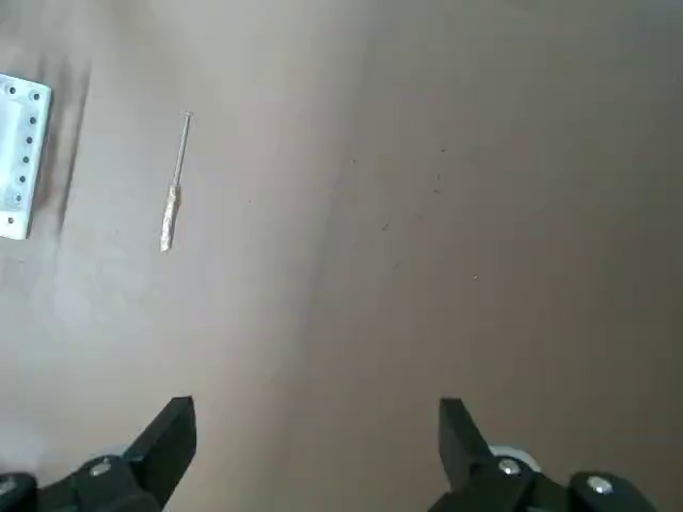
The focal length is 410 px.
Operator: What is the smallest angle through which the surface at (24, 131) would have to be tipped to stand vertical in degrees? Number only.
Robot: 71
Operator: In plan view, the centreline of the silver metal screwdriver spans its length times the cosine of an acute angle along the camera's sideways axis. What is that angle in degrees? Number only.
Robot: 79
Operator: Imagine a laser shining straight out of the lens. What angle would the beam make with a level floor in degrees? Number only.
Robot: 85
